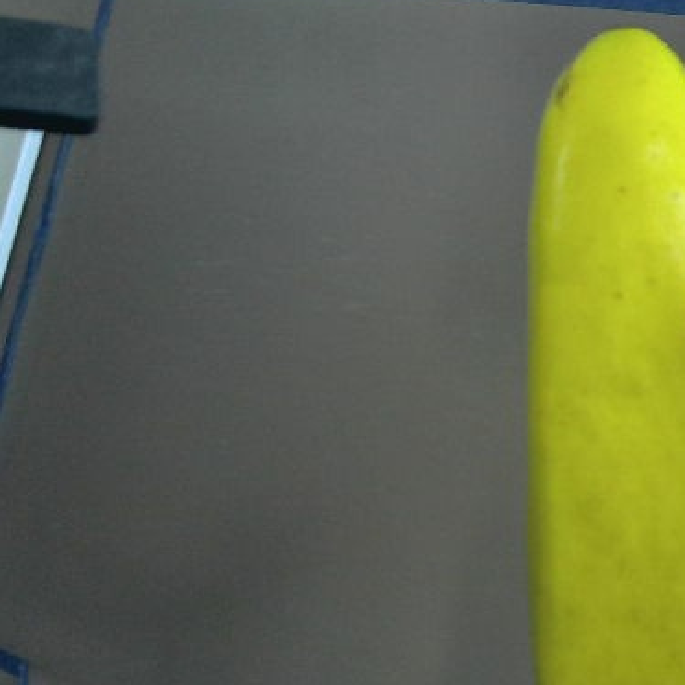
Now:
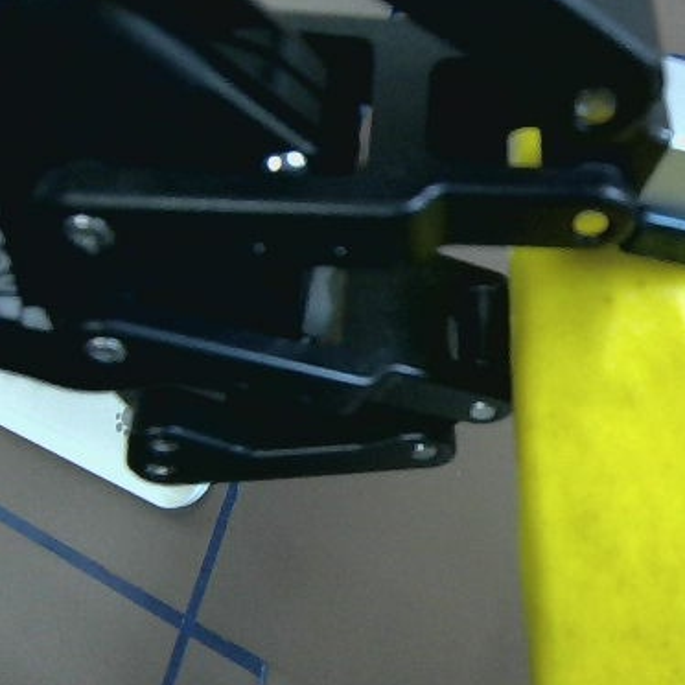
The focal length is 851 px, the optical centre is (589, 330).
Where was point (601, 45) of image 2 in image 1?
moved
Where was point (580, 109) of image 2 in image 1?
moved
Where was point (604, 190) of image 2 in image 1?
moved
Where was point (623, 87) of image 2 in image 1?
moved
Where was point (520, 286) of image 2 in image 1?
moved
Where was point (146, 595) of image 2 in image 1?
out of view
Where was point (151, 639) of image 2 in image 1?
out of view
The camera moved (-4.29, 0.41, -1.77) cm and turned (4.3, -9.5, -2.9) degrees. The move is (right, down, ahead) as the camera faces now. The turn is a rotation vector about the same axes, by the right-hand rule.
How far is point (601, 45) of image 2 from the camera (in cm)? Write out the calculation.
Same point in image 1: it moved, so can't triangulate
Depth by eye: about 9.1 cm
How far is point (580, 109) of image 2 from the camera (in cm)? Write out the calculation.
Same point in image 1: it moved, so can't triangulate
Depth by eye: about 9.9 cm
